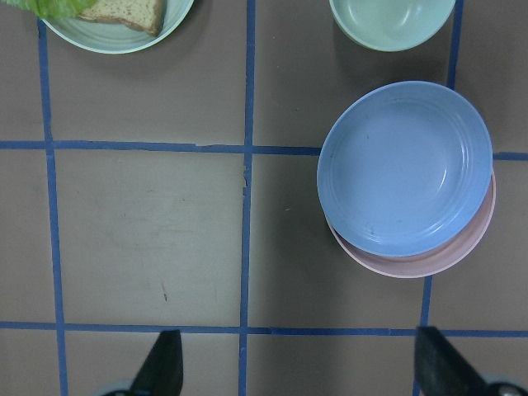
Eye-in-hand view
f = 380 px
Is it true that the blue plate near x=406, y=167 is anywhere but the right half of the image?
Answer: no
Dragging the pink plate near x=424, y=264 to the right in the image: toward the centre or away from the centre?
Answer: away from the centre
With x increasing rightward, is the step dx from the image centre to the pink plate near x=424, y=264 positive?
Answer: yes
